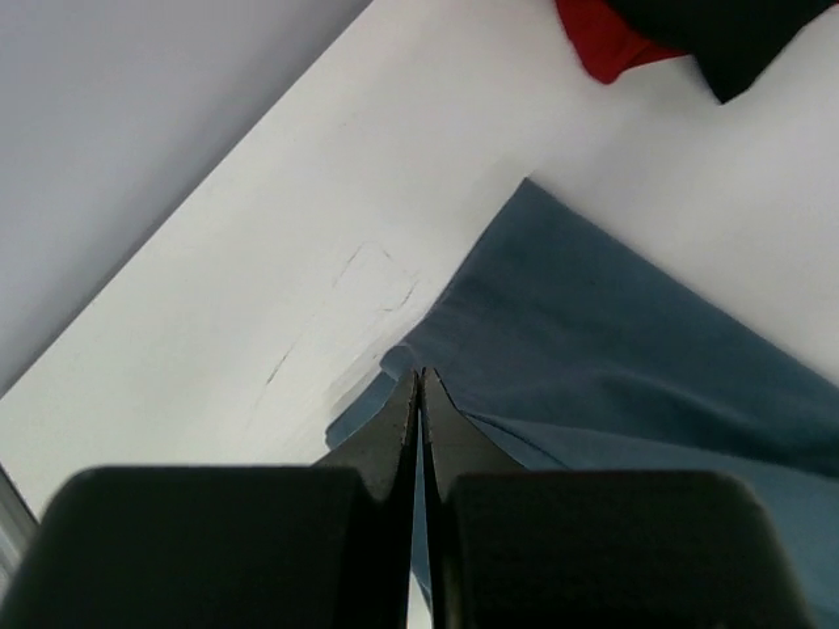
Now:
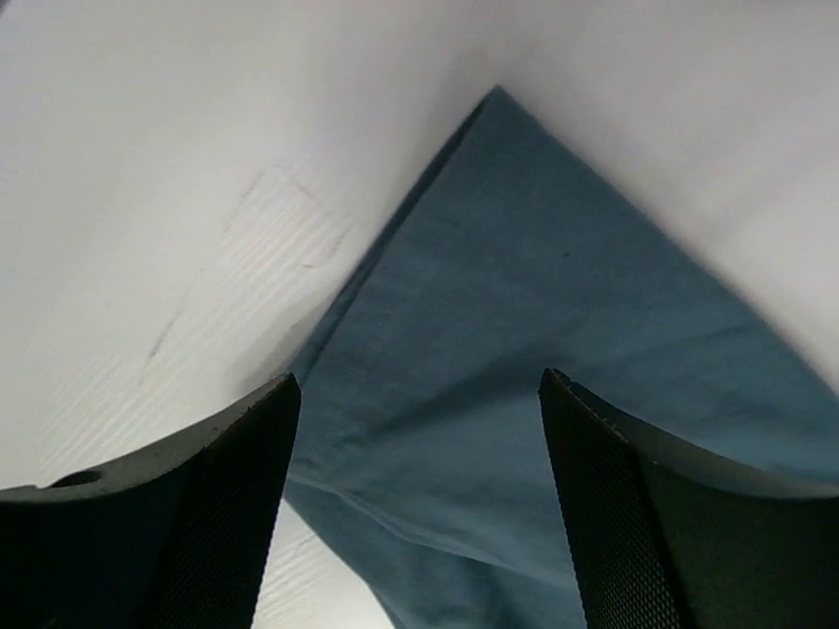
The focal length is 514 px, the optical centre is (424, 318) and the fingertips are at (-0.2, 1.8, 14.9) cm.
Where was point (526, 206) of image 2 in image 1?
[554, 254]
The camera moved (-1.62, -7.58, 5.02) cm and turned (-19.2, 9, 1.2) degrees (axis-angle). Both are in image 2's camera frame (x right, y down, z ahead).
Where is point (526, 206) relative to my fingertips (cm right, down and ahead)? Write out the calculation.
Match in image 1: (554, 254)
Lens distortion: small
Without the rotation = (554, 254) rotated by (19.2, -9, -1.2) degrees = (476, 66)
Parallax in y = 66 - 206 = -140 px
Pixels from centre = 66 - 318 = -252 px
Depth = (focal length × move down - pixels from centre × move ahead) / parallax = (514 × (-7.58) - (-252) × 5.02) / (-140) = (-3896.12 - (-1265.04)) / (-140) = -2631.08 / (-140) = 18.8 cm
Right of the camera = (x - centre x) × depth / focal length = (526 - 424) × 18.8 / 514 = 3.7 cm
Down from the camera = (y - centre y) × depth / focal length = (206 - 318) × 18.8 / 514 = -4.1 cm
Offset = (right, down, depth) - fingertips = (3.7, -4.1, 18.8) - (-0.2, 1.8, 14.9) = (3.9, -5.9, 3.9) cm
Between the fingers? no
